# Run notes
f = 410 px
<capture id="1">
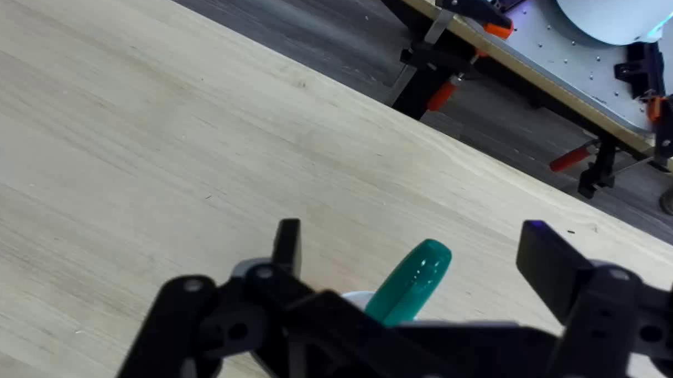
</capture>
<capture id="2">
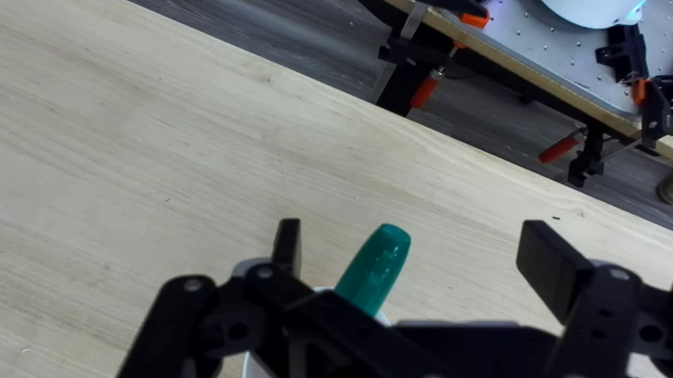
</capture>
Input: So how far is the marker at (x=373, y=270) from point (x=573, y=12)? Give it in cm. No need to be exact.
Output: 53 centimeters.
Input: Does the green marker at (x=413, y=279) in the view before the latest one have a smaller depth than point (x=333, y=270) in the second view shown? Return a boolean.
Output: True
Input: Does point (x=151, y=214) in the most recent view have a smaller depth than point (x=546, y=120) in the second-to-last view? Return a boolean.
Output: True
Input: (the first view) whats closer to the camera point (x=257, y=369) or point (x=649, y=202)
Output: Point (x=257, y=369).
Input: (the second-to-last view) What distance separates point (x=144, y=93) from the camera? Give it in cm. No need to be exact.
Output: 31 centimeters.
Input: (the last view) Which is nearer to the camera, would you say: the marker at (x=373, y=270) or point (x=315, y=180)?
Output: The marker at (x=373, y=270).
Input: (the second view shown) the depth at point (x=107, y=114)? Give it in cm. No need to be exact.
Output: 29 centimeters.
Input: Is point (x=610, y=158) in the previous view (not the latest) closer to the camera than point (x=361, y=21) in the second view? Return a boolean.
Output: True
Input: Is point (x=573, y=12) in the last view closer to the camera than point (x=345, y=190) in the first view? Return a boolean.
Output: False
